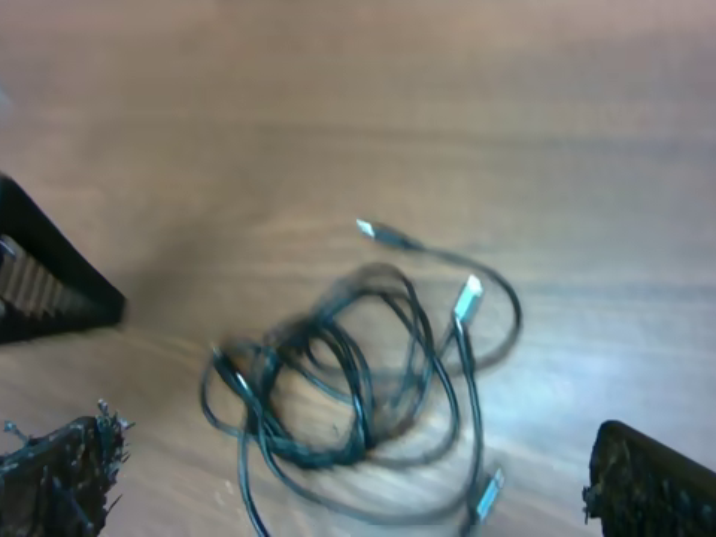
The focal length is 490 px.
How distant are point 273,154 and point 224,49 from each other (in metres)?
0.16

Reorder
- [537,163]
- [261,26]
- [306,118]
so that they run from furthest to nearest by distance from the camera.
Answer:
[261,26] > [306,118] > [537,163]

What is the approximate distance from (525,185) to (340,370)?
0.608ft

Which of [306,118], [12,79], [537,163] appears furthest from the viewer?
[12,79]

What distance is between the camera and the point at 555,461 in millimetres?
280

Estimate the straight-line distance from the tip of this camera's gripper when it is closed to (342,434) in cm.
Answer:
24.1

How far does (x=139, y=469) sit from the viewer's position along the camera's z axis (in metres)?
0.36

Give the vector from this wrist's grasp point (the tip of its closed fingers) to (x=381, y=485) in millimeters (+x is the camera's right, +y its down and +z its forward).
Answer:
(15, 102, 210)

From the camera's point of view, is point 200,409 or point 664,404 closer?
point 664,404

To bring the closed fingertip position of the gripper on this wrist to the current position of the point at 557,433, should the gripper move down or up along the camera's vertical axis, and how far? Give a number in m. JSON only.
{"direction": "down", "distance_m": 0.063}

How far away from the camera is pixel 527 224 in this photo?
0.33 meters

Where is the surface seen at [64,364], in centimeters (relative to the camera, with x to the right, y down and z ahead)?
(-25.3, 8.3, 41.7)

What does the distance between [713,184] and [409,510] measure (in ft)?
0.92

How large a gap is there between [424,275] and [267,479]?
176 millimetres

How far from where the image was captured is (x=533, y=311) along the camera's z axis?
12.34 inches

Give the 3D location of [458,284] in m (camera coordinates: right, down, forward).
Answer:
(0.069, 0.011, 0.335)

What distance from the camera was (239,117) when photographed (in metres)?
0.46

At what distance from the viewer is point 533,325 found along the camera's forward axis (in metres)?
0.31

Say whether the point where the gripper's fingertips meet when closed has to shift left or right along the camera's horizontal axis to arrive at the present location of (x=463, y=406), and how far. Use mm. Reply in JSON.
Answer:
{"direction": "right", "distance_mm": 66}

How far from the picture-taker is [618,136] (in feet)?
1.10

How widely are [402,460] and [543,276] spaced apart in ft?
0.49

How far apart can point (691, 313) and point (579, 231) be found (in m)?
0.08

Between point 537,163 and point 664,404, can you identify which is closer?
point 664,404

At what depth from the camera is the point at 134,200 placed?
1.509ft

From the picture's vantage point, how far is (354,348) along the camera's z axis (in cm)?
34.1

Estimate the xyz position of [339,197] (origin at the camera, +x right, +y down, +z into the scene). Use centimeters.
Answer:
(-1.5, -5.7, 39.0)

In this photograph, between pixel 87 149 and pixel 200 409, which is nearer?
pixel 200 409
